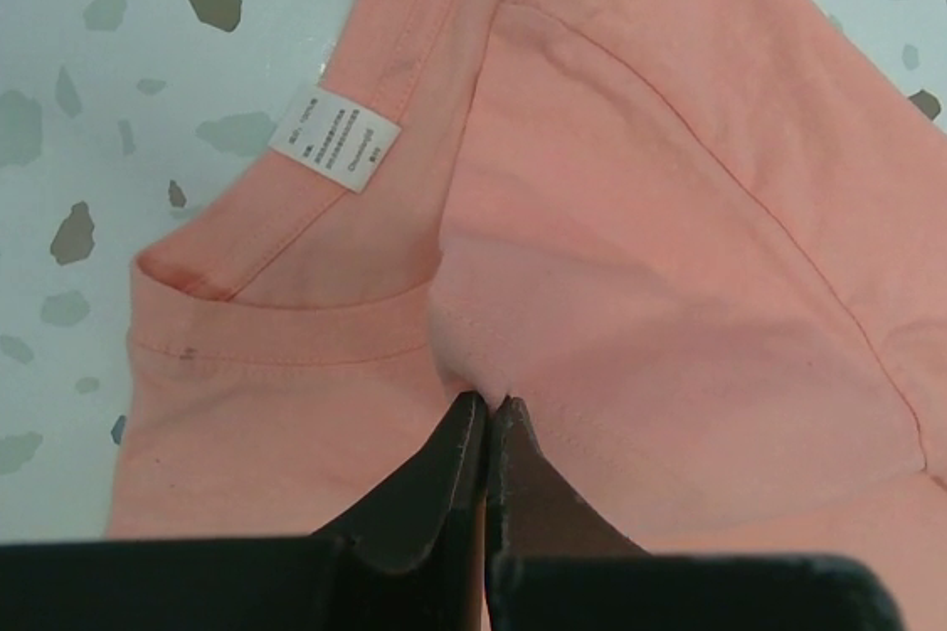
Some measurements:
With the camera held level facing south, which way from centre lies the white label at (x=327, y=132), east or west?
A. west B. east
B
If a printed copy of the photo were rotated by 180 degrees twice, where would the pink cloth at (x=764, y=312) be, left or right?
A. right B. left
A
